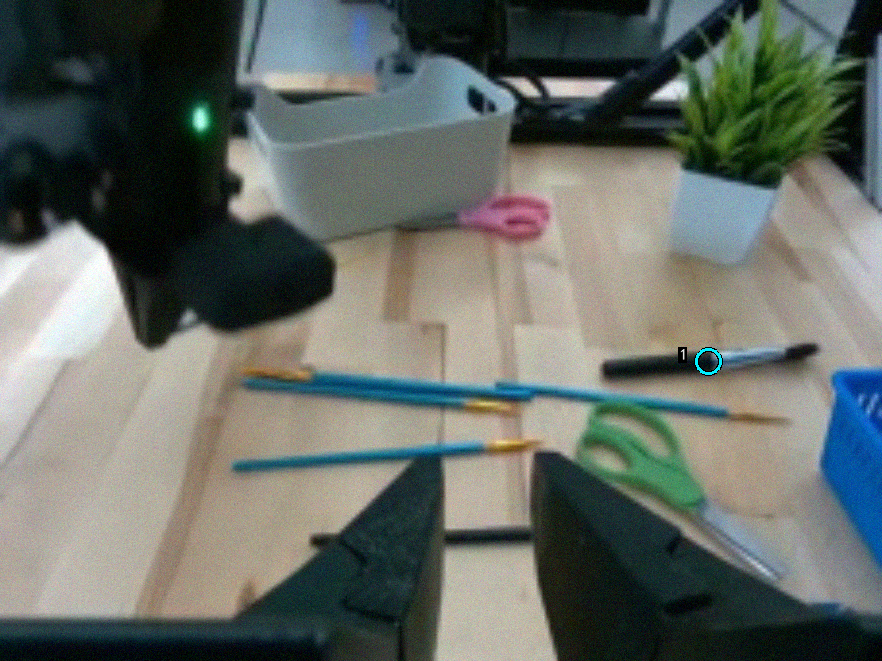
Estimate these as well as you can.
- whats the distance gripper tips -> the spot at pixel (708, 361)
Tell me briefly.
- About 32.7 cm straight-line.
